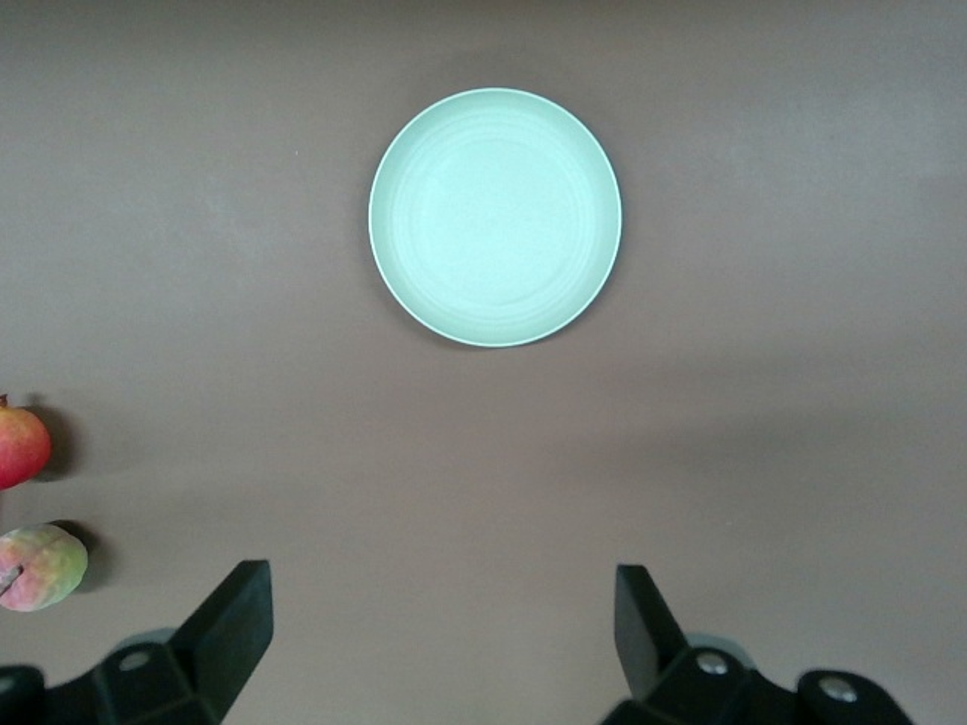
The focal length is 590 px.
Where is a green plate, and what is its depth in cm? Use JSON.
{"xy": [494, 218], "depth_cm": 54.4}
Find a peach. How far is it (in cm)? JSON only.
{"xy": [38, 567], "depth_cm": 53.3}
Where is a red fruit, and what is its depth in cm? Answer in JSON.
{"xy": [20, 447], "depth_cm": 52.5}
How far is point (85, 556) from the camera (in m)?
0.578
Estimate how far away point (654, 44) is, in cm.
52.3
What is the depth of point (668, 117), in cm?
53.2
